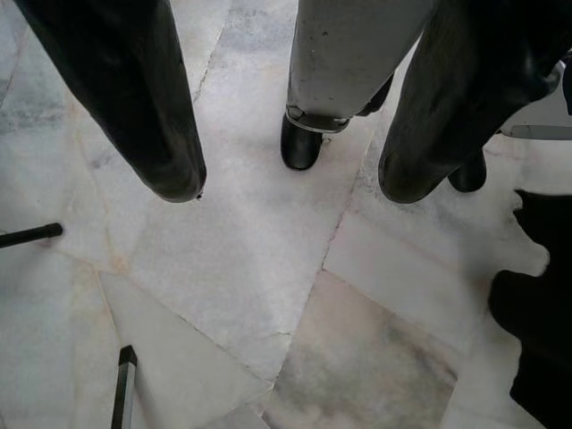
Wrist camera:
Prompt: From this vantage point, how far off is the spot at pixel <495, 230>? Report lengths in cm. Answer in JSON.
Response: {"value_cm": 62.4}

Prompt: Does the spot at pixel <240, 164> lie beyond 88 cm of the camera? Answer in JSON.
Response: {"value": false}

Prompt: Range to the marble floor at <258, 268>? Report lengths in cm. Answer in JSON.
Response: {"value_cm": 61.5}

